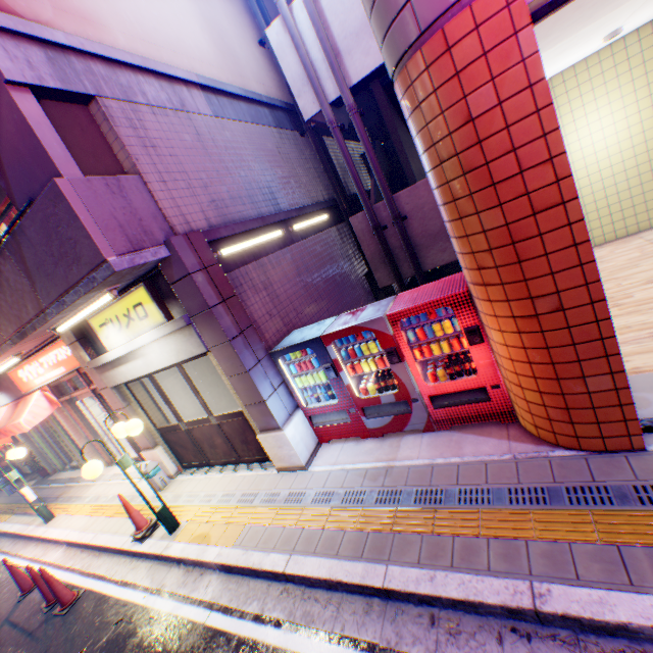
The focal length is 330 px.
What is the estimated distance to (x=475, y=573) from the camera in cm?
309

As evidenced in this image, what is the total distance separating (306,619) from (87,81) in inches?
290

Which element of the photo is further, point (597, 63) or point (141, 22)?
point (597, 63)

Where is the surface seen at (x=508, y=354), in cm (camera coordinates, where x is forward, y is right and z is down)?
(383, 214, 33)

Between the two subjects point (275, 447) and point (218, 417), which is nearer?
point (275, 447)

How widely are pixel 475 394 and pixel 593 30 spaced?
5.95 m

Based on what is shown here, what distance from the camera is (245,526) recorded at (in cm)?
513

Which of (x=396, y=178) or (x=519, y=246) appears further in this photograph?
(x=396, y=178)

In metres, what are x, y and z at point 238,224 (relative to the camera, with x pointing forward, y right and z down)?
(6.17, -1.67, -1.92)

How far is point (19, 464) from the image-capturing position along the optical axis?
48.9 feet

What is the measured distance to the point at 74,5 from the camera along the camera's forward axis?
469 cm

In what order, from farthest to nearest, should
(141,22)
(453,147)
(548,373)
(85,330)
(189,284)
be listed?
(85,330)
(141,22)
(189,284)
(548,373)
(453,147)

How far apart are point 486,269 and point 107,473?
467 inches

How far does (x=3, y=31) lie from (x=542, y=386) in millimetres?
7383

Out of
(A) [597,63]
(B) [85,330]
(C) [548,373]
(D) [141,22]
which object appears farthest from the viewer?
(A) [597,63]

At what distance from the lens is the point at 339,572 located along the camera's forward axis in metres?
3.72

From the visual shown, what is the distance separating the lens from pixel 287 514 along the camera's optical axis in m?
4.95

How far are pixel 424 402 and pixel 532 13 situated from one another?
4350 millimetres

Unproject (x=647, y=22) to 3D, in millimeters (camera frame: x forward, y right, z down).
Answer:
(6898, 6780, -6413)

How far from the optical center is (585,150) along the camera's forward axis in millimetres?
8188

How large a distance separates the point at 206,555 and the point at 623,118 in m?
12.5

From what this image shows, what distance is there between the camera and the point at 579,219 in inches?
111

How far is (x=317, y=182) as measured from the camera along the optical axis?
9.89 m
